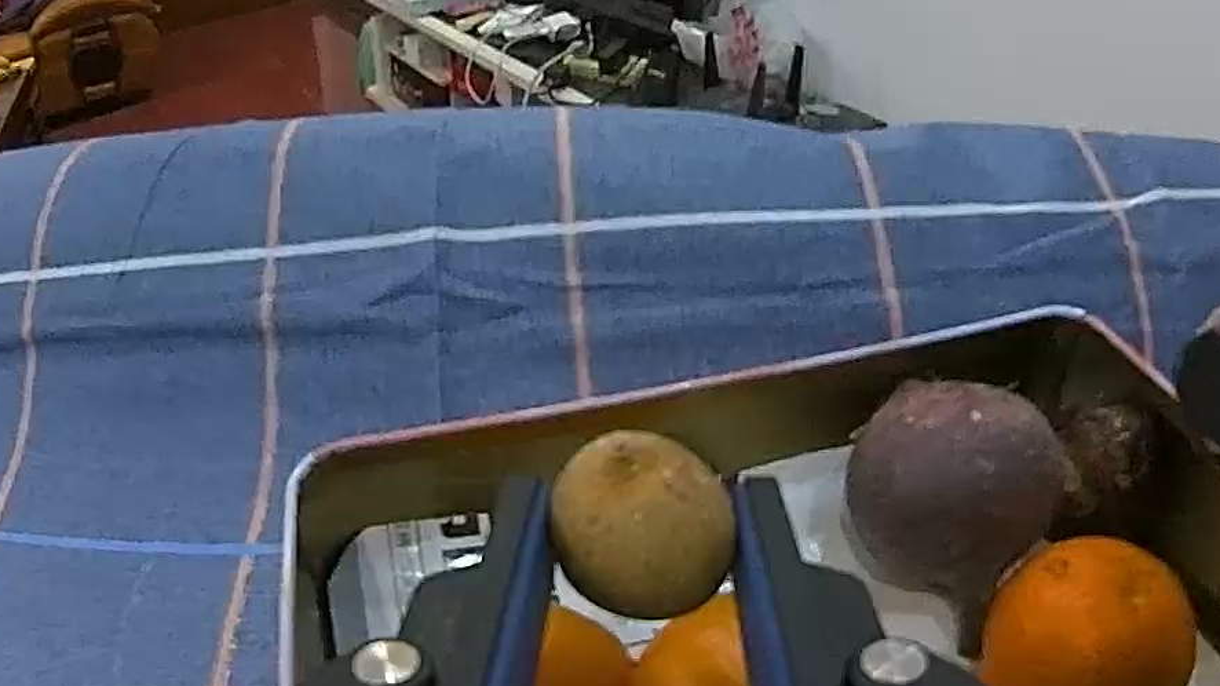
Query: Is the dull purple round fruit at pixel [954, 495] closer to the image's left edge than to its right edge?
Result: No
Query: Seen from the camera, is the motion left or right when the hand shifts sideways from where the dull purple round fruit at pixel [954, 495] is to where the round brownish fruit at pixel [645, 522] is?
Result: Left
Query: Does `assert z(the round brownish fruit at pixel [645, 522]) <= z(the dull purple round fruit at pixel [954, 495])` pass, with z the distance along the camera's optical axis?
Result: Yes
